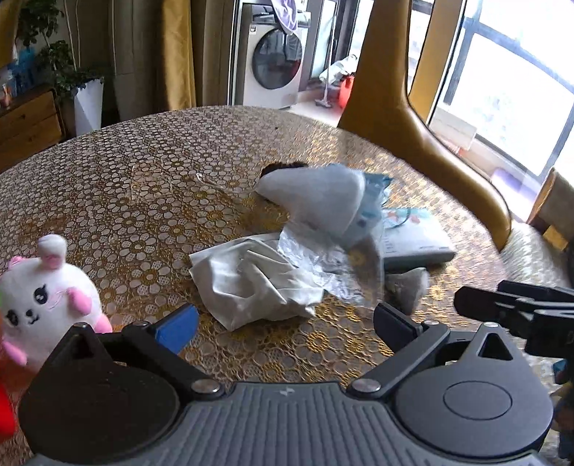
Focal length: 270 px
The estimated depth of the spot at (334, 39) from the camera is 204.5cm.
The distance between the lens and the spot at (345, 133) is 53.9cm.
The range from the camera to the spot at (124, 201) is 31.7cm.
The Euclidean distance from the spot at (345, 133) to the spot at (70, 122) measures 155.5cm.
The picture puts the spot at (283, 64) at a depth of 168.1cm.
The spot at (197, 45) sits 120.5cm from the camera.
